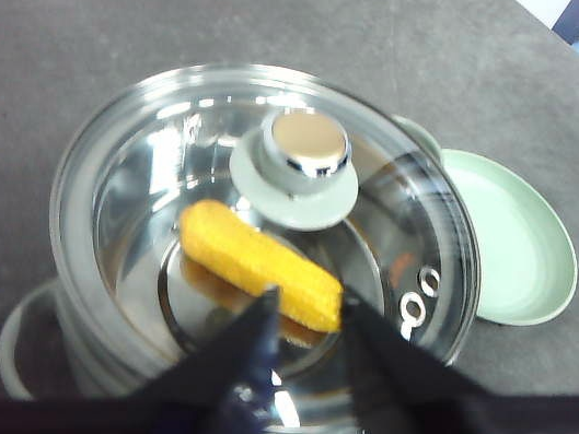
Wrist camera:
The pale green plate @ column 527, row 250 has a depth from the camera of 0.514 m.
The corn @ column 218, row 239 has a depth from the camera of 0.315 m.
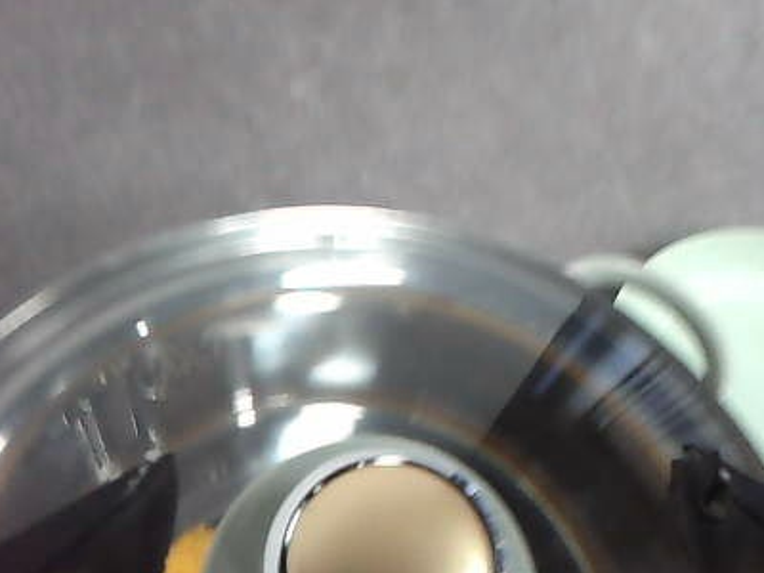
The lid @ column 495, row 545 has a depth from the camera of 0.170 m.
